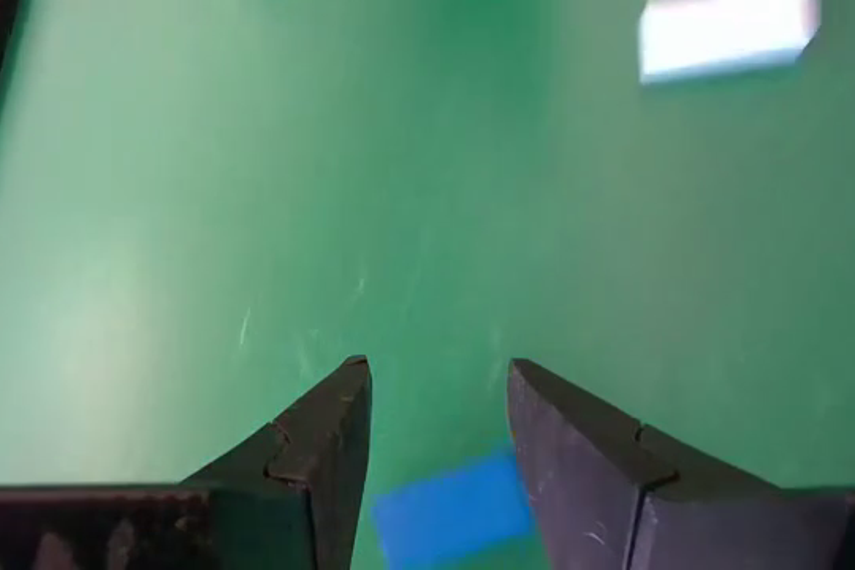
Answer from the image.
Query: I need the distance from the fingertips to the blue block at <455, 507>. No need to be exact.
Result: About 106 millimeters
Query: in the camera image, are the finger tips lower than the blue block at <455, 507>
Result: No
